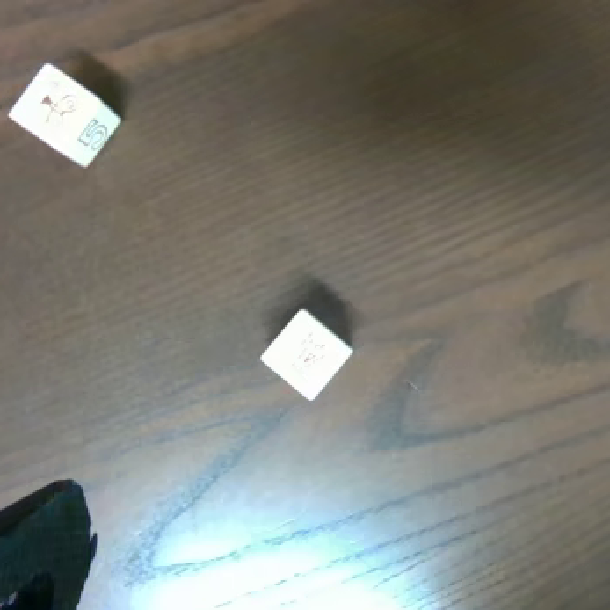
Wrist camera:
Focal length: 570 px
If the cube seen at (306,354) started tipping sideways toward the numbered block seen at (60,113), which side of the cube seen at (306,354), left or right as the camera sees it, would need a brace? left
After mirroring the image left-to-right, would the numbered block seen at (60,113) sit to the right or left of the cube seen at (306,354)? right
